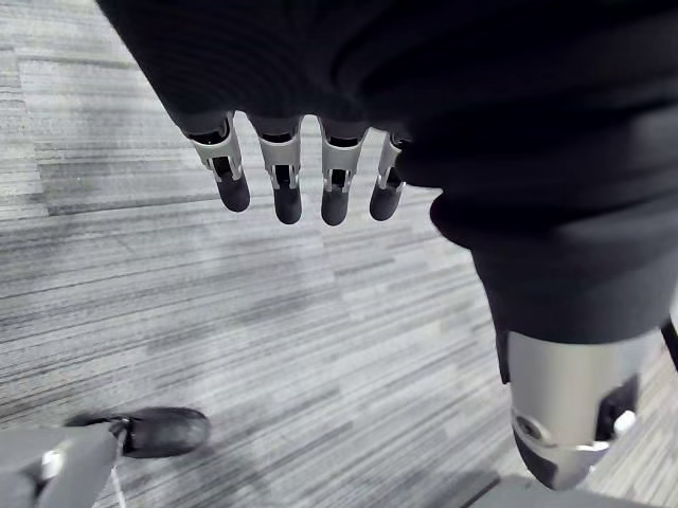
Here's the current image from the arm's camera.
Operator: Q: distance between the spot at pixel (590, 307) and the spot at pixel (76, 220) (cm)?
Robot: 62.5 cm
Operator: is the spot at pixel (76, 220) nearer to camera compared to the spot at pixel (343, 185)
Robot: no
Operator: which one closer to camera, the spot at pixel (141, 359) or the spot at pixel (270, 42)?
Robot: the spot at pixel (270, 42)
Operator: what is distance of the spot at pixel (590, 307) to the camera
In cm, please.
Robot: 6.9 cm
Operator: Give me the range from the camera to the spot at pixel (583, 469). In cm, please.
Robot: 13.6 cm
